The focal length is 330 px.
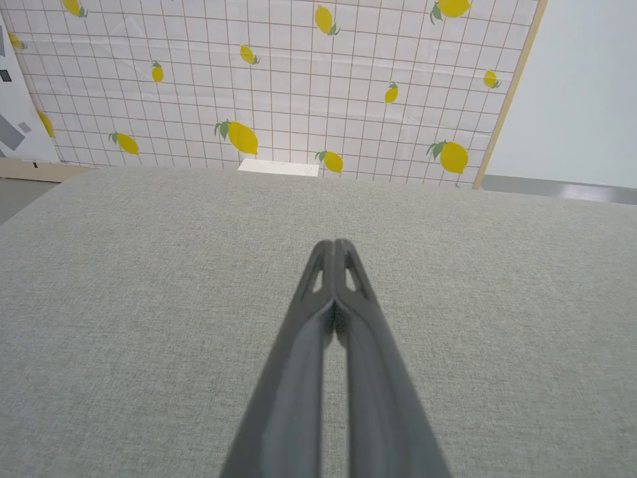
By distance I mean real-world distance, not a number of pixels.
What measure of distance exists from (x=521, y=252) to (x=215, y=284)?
0.284m

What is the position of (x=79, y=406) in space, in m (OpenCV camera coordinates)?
(-0.138, 0.097, 0.186)

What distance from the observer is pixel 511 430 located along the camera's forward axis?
184 mm

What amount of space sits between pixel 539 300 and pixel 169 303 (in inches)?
11.56

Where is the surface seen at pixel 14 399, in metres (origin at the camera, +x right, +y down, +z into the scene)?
(-0.179, 0.095, 0.187)

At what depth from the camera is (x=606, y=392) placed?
0.665 feet

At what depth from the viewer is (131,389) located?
0.641ft

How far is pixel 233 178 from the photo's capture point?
41.7 cm

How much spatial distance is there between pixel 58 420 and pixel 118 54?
2.992ft

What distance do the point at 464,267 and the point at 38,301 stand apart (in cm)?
34.8

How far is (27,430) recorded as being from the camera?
0.174m

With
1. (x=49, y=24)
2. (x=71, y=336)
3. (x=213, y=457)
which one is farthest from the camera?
(x=49, y=24)

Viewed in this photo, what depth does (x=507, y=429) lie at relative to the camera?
185 mm

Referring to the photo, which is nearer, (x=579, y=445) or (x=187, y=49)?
(x=579, y=445)

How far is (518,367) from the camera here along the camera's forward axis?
0.704ft

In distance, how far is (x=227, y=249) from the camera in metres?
0.301

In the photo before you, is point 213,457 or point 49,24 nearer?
point 213,457

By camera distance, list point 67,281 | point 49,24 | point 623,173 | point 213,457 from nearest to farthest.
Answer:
point 213,457 → point 67,281 → point 49,24 → point 623,173

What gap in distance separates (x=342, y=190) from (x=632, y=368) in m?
0.304

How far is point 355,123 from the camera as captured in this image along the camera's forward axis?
870 millimetres

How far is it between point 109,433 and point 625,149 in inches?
59.07

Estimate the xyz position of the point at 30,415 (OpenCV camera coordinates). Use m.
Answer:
(-0.163, 0.101, 0.180)

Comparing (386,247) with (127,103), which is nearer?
(386,247)
